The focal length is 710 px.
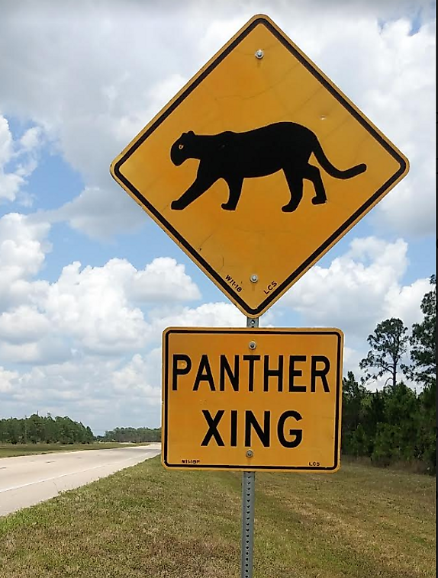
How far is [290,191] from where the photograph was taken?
2.88m

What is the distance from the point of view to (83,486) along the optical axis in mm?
18219

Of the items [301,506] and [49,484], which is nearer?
[301,506]

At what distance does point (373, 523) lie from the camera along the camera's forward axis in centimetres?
1540

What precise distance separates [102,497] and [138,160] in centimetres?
1322

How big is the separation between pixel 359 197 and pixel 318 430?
93cm

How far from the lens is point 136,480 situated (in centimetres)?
2006

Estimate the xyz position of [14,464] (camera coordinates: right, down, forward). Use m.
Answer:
(-9.48, 8.10, 32.97)

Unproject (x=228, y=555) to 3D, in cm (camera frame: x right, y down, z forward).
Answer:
(13, 364, 973)

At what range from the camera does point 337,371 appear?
279 cm

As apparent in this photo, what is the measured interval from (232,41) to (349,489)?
2252cm

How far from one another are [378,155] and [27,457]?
4167cm

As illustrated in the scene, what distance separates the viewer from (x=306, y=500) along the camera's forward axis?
19.2 meters

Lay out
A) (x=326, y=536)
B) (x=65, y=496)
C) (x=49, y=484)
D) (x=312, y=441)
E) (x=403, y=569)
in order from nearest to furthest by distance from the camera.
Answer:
(x=312, y=441) < (x=403, y=569) < (x=326, y=536) < (x=65, y=496) < (x=49, y=484)

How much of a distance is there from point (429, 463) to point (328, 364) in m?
31.7

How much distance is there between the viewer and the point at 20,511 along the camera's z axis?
1330 cm

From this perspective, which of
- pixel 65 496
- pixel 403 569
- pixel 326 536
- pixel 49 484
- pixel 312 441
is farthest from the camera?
pixel 49 484

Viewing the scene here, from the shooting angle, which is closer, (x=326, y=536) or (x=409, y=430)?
(x=326, y=536)

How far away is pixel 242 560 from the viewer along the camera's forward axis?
9.00ft

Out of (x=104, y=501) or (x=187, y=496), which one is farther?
(x=187, y=496)

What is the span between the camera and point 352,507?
1839 centimetres

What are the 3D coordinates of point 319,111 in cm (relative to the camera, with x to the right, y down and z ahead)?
(41, -73, 291)

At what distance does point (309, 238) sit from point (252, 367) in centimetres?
57
